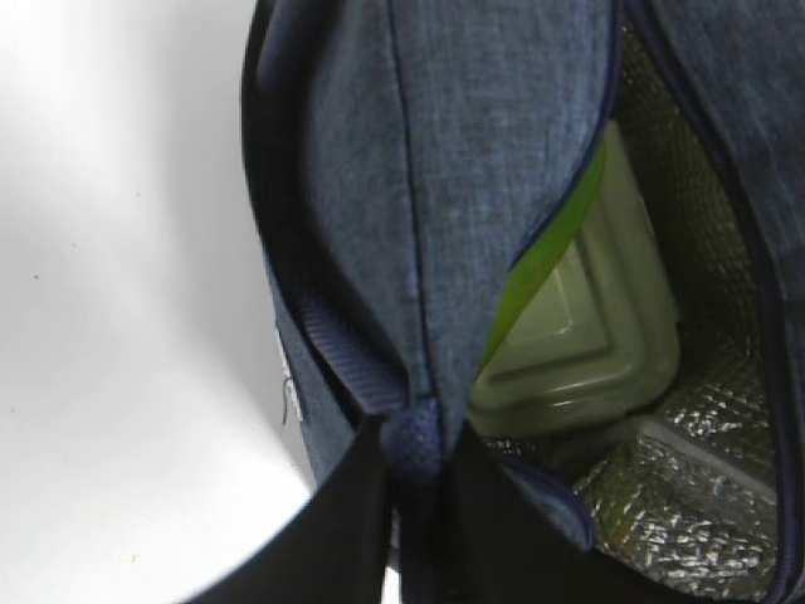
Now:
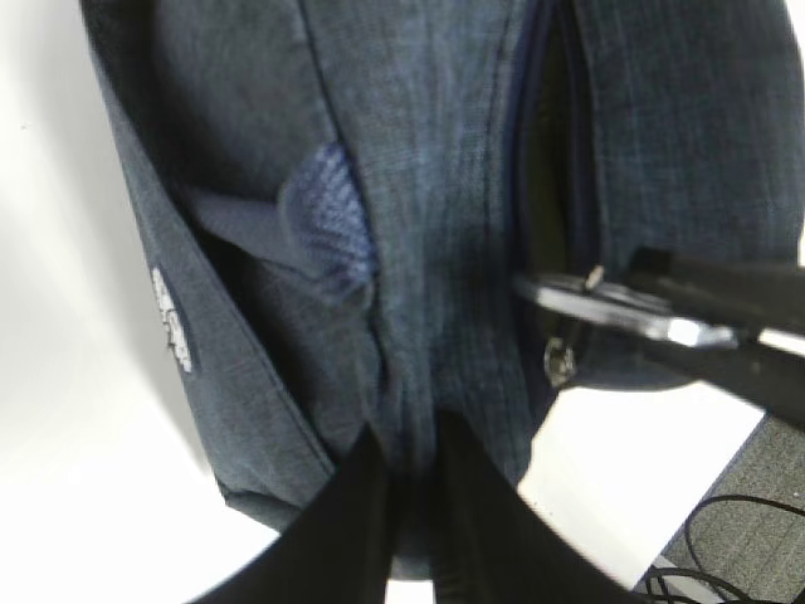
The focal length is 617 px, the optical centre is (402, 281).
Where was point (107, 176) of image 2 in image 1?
[210, 235]
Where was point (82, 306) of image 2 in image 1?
[180, 352]
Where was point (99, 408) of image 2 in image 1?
[189, 448]
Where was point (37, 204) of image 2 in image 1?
[148, 258]
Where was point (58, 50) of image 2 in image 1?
[176, 122]
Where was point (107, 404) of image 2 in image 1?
[195, 445]
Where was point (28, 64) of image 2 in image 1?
[149, 134]
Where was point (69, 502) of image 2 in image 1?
[156, 536]
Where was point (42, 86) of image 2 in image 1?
[160, 153]
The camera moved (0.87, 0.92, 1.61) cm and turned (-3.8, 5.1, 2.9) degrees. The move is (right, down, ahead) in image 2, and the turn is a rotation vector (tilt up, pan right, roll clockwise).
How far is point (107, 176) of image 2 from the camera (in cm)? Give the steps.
Match in image 1: (210, 235)
Lens distortion: small
Corrected for the turn = (210, 235) rotated by (3.8, -5.1, -2.9) degrees = (143, 203)
Parallax in x = 143 - 107 = 36 px
Pixels from centre = 143 - 402 = -259 px
Depth = (focal length * move right - pixels from centre * move ahead) / parallax = (617 * 0.87 - (-259) * 1.61) / 36 = (536.79 - (-416.99)) / 36 = 953.78 / 36 = 26.5 cm
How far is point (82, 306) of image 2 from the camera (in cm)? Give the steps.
Match in image 1: (180, 352)
Lens distortion: small
Corrected for the turn = (180, 352) rotated by (3.8, -5.1, -2.9) degrees = (120, 326)
Parallax in x = 120 - 82 = 38 px
Pixels from centre = 120 - 402 = -282 px
Depth = (focal length * move right - pixels from centre * move ahead) / parallax = (617 * 0.87 - (-282) * 1.61) / 38 = (536.79 - (-454.02)) / 38 = 990.81 / 38 = 26.1 cm
